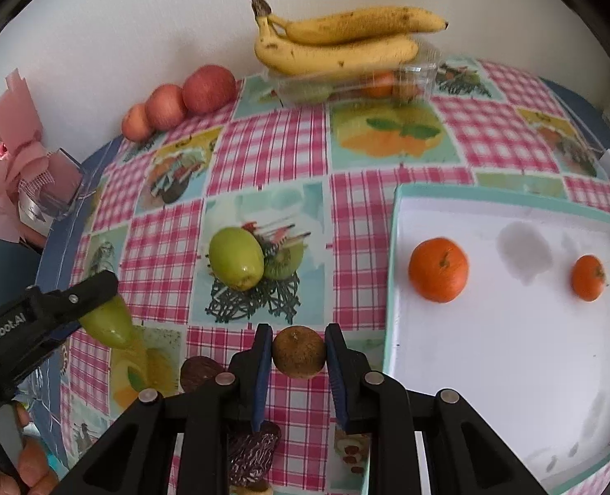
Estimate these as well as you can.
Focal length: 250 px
Q: distance between the brown kiwi @ (299, 353) and point (397, 356) in centimetres?
Answer: My estimate is 7.7 cm.
Q: distance between point (110, 204) and the white tray @ (503, 354) in centimetres?
Answer: My estimate is 48.8 cm.
Q: distance between point (87, 301) and point (312, 294) in centimetres?
Answer: My estimate is 15.3 cm.
Q: distance between point (234, 158) and point (79, 227) in centimetres?
Answer: My estimate is 35.1 cm.
Give me the depth of the white tray @ (503, 354). (Unit: centimetres)
Answer: Close to 12.0 cm.
For this image, is the camera closer to the brown kiwi @ (299, 353) or not, when compared with point (312, 294)?
Answer: yes
